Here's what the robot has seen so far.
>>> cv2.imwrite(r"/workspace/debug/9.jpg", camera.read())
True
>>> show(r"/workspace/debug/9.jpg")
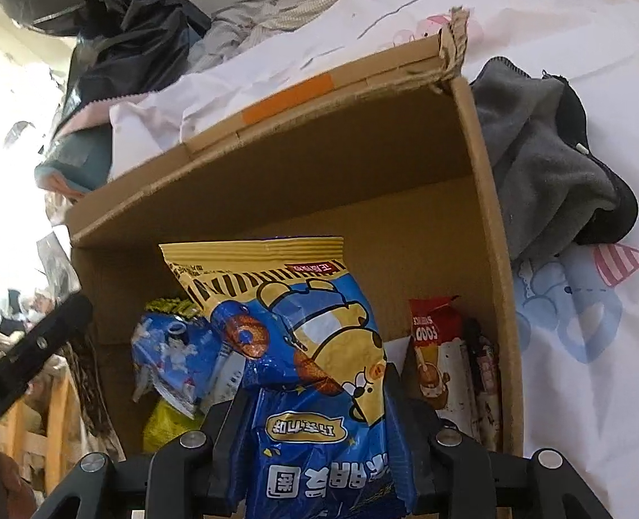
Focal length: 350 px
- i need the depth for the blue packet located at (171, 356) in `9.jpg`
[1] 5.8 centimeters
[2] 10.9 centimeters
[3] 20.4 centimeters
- 3
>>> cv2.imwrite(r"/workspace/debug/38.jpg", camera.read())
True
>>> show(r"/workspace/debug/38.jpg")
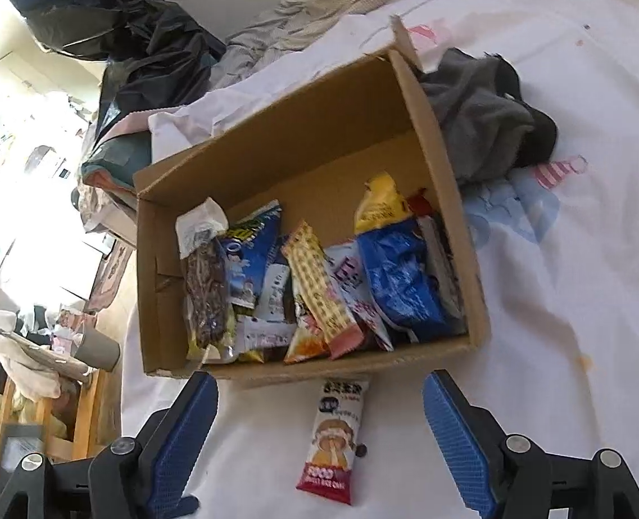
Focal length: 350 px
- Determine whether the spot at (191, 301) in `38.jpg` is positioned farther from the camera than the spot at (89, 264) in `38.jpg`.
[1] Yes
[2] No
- 2
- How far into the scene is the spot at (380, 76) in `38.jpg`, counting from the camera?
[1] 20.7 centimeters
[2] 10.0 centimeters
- 1
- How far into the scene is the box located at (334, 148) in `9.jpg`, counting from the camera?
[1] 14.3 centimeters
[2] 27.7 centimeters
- 1
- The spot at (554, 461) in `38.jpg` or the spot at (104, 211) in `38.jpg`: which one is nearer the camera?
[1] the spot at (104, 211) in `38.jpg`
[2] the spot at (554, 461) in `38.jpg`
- 2
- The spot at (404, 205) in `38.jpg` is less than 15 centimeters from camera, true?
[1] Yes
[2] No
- 2
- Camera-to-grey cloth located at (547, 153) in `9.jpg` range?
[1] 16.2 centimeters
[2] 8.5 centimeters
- 1
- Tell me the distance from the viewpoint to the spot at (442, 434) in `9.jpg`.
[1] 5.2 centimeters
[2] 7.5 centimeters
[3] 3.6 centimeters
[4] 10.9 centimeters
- 2
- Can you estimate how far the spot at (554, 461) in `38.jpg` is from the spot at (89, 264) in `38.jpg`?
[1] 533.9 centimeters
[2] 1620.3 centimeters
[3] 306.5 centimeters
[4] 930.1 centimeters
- 3
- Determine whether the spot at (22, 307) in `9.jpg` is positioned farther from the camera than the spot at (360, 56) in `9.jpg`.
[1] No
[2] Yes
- 2
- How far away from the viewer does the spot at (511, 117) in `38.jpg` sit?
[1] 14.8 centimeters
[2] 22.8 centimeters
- 2
